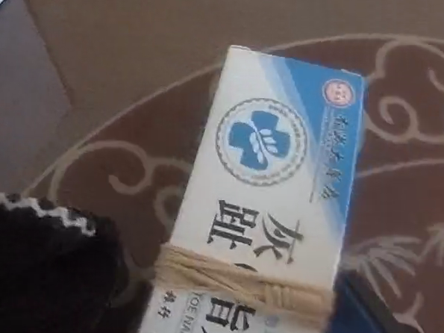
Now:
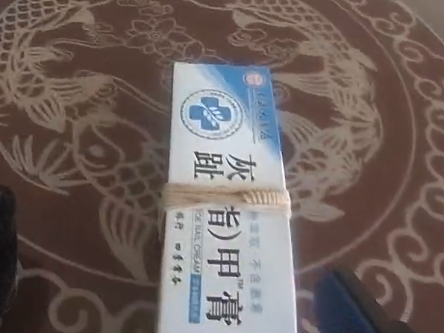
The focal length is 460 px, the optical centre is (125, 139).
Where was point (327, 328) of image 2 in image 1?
on the gripper
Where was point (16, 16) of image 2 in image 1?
out of view
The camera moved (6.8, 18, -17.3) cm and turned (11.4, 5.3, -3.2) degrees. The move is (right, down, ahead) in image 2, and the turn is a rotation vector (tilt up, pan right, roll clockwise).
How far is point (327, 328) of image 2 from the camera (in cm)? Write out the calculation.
Match in image 1: it moves with the camera, so can't triangulate
Depth ≈ 9.9 cm
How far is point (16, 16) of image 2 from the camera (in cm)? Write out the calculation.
Match in image 1: out of view, so can't triangulate
Depth ≈ 25.4 cm
